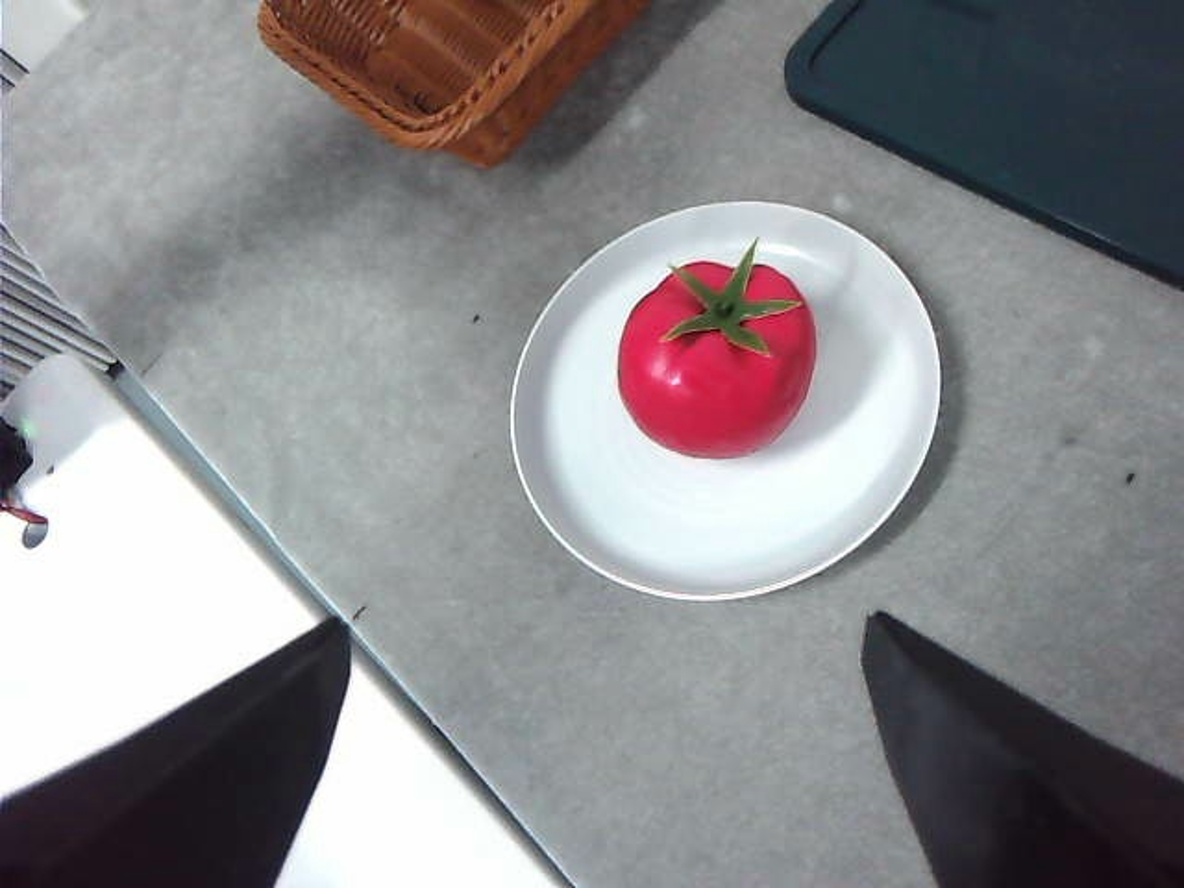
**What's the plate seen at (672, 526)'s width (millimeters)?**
The real-world width of the plate seen at (672, 526) is close to 186 millimeters.

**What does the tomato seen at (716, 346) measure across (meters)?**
From the image, the width of the tomato seen at (716, 346) is estimated at 0.083 meters.

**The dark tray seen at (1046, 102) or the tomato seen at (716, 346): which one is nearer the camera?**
Comparing the dark tray seen at (1046, 102) and the tomato seen at (716, 346), the smaller distance from the camera belongs to the tomato.

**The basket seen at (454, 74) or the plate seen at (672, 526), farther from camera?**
Seen from the camera, of the basket seen at (454, 74) and the plate seen at (672, 526) the further one is the basket.

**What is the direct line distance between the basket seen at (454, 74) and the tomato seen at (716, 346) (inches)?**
The distance of the basket seen at (454, 74) from the tomato seen at (716, 346) is about 11.2 inches.

